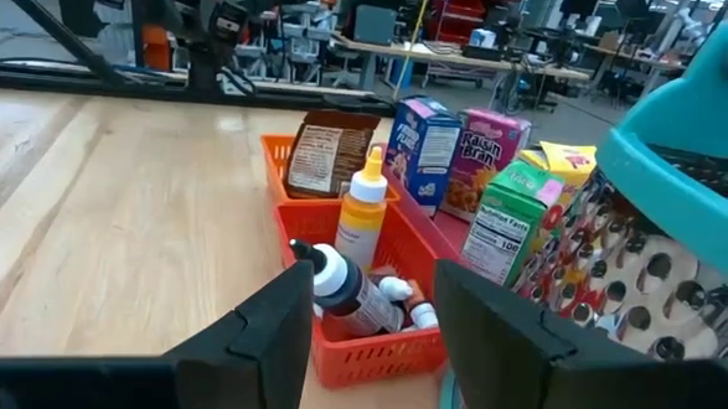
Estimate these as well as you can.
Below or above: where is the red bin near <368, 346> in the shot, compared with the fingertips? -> below
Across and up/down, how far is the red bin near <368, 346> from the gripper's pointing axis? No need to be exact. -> 1 cm to the right and 10 cm down
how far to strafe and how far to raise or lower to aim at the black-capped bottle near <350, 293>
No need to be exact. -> 0 cm to the left and 8 cm down
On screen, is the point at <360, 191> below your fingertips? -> no
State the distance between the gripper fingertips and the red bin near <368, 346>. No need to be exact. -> 14 cm
